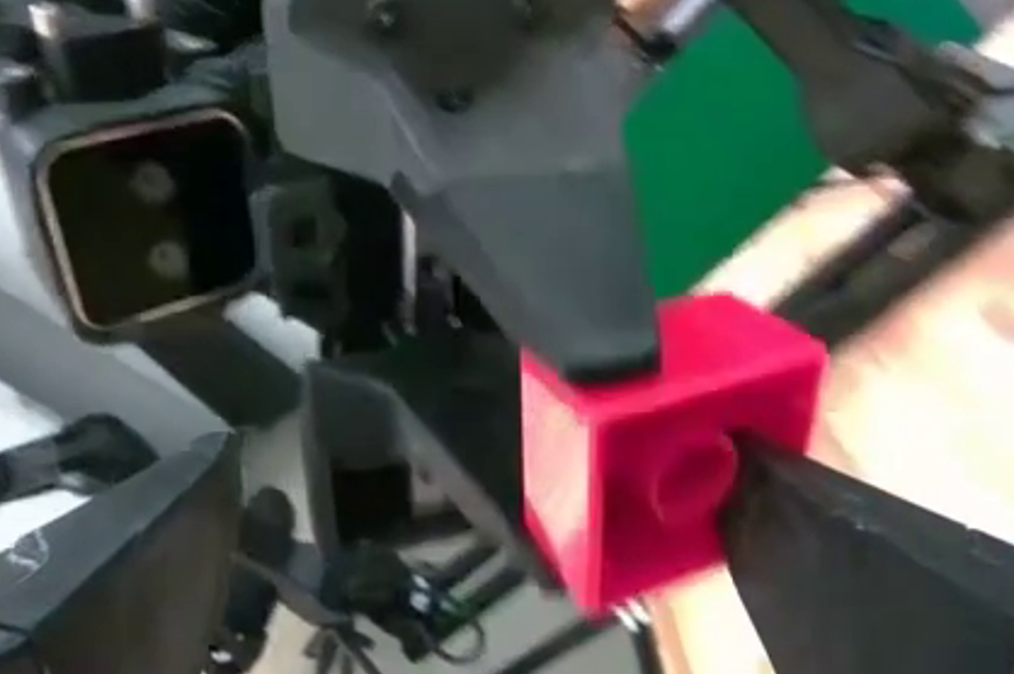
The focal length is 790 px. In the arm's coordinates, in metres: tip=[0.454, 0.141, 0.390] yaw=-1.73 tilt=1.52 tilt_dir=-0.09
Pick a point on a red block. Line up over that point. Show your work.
Red block: at (629, 449)
Spot straight below the gripper: (520, 491)
Gap right in the picture: about 0.018 m
Gap up in the picture: about -0.012 m (as if seen from straight overhead; perspective puts the point's pixel above the landing spot)
Picture right, in the arm's axes = (cos(yaw), sin(yaw)) = (cos(-1.73), sin(-1.73)) = (-0.159, -0.987)
Picture up, in the arm's axes = (-sin(yaw), cos(yaw)) = (0.987, -0.159)
Move = gap right * picture right + gap up * picture up = 0.018 * (-0.159, -0.987) + (-0.012) * (0.987, -0.159) = (-0.015, -0.016) m
New position = tip + move = (0.454, 0.141) + (-0.015, -0.016) = (0.439, 0.125) m
Length of the move = sqrt((-0.015)^2 + (-0.016)^2) = 0.022 m
Lined up before the move (within 0.02 m)? 0.022 >= 0.02, so no
